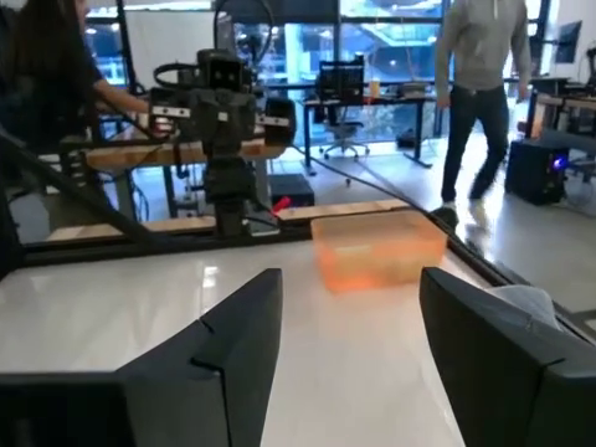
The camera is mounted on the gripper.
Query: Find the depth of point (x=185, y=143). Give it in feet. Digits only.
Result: 5.5
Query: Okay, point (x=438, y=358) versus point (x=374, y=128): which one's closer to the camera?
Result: point (x=438, y=358)
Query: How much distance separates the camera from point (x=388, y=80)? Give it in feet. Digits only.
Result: 15.2
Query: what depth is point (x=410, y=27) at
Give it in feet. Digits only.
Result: 14.8
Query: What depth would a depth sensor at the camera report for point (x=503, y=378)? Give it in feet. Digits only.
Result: 0.2
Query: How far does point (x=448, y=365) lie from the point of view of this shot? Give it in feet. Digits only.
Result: 0.3
